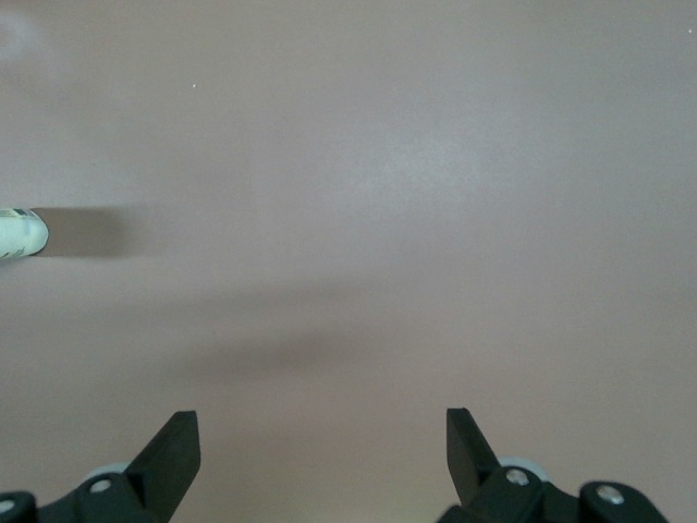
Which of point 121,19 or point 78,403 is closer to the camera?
point 121,19

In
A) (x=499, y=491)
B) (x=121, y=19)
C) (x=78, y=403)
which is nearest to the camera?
(x=499, y=491)

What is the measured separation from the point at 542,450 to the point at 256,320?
19.73 inches

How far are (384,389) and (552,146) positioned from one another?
0.445 metres

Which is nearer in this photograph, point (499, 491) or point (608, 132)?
point (499, 491)

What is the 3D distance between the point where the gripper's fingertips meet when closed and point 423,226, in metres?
0.497

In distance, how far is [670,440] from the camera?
0.662 meters

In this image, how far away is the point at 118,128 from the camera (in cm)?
62.6

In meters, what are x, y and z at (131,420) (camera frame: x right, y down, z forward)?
(-0.358, 0.256, 0.681)

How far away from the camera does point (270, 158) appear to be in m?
0.627

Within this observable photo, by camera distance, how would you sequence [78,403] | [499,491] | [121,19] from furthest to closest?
[78,403] → [121,19] → [499,491]

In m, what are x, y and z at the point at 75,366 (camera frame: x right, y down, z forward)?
(-0.444, 0.167, 0.672)

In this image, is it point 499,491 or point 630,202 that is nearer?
point 499,491

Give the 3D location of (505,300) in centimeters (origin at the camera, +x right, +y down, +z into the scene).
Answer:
(23.6, 5.7, 64.3)

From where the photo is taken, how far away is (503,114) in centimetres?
61.1

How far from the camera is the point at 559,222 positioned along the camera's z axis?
2.058ft

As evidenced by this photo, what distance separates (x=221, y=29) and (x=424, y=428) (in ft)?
2.226

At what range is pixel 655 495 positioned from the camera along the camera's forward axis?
0.673 m

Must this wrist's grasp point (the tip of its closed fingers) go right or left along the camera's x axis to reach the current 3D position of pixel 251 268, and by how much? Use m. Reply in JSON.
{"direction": "left", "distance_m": 0.143}

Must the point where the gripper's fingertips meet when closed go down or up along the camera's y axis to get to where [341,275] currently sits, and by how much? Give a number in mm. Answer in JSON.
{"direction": "up", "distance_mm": 42}

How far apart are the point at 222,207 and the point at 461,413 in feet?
1.846

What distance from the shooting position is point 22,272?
0.656 m

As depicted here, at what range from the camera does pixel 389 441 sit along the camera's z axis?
674 mm

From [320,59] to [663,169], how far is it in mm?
529

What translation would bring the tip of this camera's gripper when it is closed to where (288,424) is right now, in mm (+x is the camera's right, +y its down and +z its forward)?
(-91, 199, 511)

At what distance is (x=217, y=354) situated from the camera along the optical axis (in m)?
0.664

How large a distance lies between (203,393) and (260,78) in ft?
1.620
